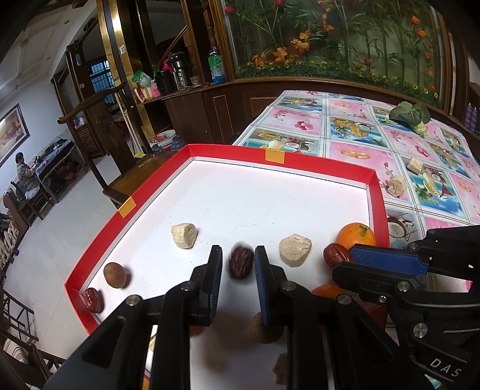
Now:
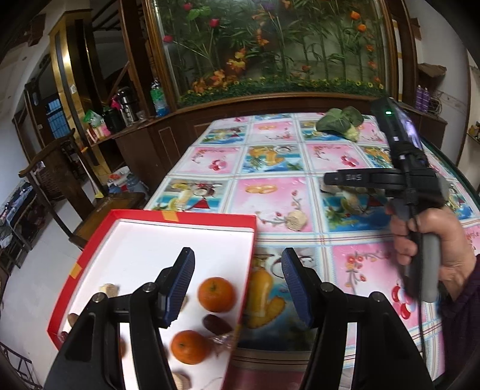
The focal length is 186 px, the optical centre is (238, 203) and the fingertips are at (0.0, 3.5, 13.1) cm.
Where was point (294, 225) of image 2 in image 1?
[396, 190]
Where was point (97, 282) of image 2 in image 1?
[159, 223]
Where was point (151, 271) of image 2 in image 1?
[248, 214]
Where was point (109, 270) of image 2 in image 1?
[180, 209]
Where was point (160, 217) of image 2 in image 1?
[260, 157]
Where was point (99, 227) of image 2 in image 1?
[163, 165]
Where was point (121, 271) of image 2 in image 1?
[201, 210]
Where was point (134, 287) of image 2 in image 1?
[222, 231]
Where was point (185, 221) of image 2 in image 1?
[292, 165]
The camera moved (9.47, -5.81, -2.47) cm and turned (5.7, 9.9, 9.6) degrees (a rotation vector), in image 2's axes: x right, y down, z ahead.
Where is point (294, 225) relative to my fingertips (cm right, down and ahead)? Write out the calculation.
Same point in image 1: (396, 190)
Lens distortion: too large to triangulate
Estimated depth ~ 23.5 cm
Right of the camera ~ 7.3 cm
Down from the camera ~ 3.0 cm
Offset = (right, down, depth) - fingertips = (7.3, 3.0, 23.5) - (0.0, 3.5, 13.1) = (7.3, -0.5, 10.4) cm
Between the fingers? no
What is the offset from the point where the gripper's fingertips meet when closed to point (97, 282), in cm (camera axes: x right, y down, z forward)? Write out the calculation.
Same point in image 1: (159, 223)
Lens distortion: too large to triangulate
Estimated depth ~ 19.7 cm
Right of the camera ~ -21.0 cm
Down from the camera ~ 11.9 cm
Offset = (right, down, depth) - fingertips = (-21.0, 11.9, 19.7) - (0.0, 3.5, 13.1) = (-21.0, 8.4, 6.6) cm
Between the fingers? no
